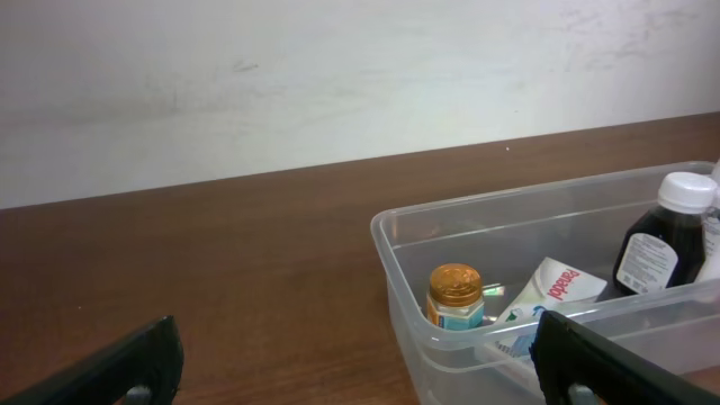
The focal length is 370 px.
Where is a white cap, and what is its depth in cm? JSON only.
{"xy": [686, 196], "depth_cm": 26.5}
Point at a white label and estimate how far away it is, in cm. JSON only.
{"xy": [648, 262], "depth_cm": 29.8}
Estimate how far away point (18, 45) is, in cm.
46.9
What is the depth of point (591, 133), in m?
0.674
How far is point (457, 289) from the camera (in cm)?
27.2
